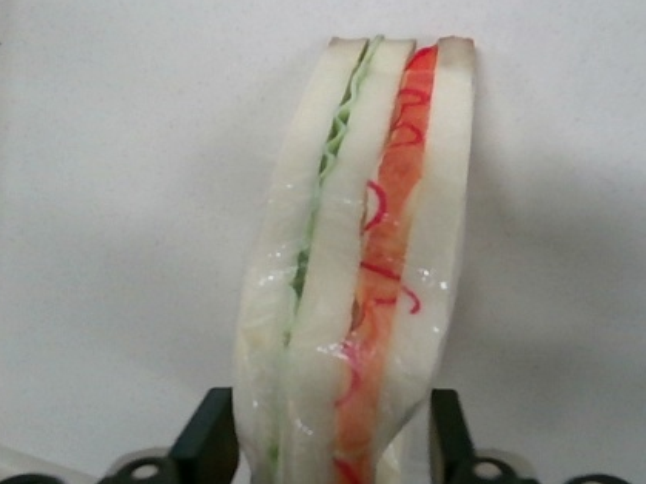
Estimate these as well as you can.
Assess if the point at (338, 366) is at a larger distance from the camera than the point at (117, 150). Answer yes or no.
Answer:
No.
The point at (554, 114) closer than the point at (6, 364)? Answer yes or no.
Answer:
Yes.
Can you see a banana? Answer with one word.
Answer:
No
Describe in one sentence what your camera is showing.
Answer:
A sandwich in clear plastic wrap, with green and orange-red fillings between slices of white bread, is between my black gripper fingers above a plain white surface.
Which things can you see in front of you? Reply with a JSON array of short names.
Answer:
["wrapped sandwich", "black gripper fingers", "white surface"]
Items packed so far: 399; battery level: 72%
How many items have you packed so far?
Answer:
I have packed 399 items so far.
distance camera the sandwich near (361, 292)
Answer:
About 13.7 centimeters.
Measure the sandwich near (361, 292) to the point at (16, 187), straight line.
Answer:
About 16.0 centimeters.
